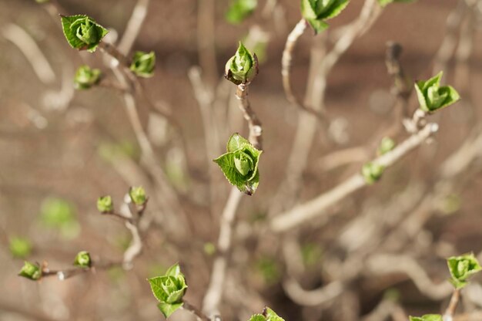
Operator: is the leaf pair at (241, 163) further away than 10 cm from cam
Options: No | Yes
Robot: Yes
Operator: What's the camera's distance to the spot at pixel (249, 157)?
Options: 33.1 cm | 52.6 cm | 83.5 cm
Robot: 33.1 cm
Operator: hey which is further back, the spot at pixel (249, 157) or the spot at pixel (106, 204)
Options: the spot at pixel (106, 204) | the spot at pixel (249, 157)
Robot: the spot at pixel (106, 204)
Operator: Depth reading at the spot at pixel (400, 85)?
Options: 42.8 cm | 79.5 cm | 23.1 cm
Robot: 42.8 cm
